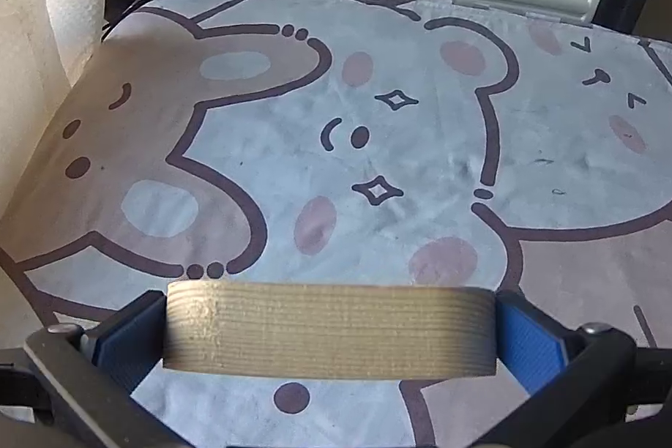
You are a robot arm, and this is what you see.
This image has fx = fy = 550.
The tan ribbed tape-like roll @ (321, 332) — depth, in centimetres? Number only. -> 11.7
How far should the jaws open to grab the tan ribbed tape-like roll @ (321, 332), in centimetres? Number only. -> 2.1
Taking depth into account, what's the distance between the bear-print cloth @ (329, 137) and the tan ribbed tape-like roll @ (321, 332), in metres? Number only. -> 0.330
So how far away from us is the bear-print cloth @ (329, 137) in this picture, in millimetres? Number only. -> 441
